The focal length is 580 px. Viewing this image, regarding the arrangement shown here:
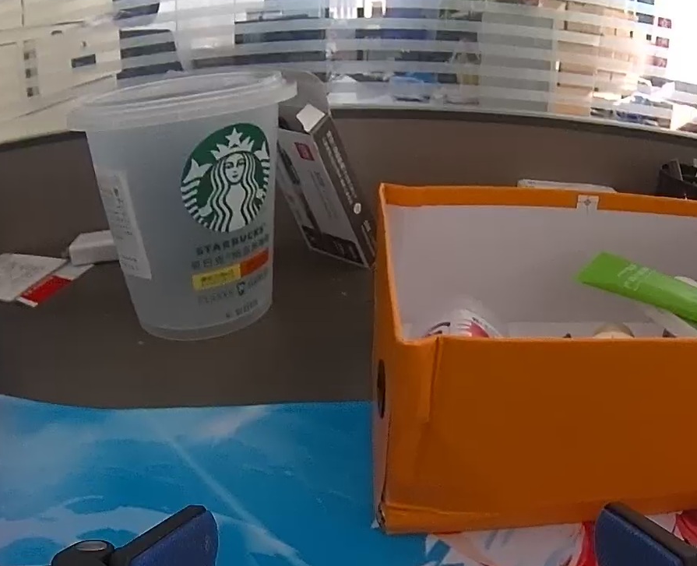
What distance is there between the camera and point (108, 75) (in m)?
0.53

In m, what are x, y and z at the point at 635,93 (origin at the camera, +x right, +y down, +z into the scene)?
(0.267, -0.192, 0.489)

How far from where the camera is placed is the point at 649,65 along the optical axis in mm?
476

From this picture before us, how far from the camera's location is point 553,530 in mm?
243

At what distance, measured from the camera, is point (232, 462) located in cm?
29.7

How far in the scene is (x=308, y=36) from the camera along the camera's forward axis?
0.50 metres

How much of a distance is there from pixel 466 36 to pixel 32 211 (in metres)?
0.49

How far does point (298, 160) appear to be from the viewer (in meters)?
0.45

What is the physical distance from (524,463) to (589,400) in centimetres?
3.9

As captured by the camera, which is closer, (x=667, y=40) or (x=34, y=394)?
(x=34, y=394)

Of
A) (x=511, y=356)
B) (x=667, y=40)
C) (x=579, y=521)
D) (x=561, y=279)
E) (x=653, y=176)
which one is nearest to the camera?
(x=511, y=356)

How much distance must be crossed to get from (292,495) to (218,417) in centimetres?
8.0

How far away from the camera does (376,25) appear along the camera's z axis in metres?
0.49

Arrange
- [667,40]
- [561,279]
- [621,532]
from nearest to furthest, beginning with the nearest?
1. [621,532]
2. [561,279]
3. [667,40]

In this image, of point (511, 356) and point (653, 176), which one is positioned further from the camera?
point (653, 176)

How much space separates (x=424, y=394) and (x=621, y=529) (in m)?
0.11

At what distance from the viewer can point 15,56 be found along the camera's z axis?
0.52 m

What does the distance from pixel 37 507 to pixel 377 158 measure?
0.41m

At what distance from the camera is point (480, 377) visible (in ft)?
0.68

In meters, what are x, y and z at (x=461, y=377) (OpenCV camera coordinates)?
(0.041, 0.034, 0.208)

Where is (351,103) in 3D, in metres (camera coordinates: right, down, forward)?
(0.000, -0.166, 0.521)

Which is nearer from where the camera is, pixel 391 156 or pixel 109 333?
pixel 109 333

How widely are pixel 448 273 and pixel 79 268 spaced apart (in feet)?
1.22
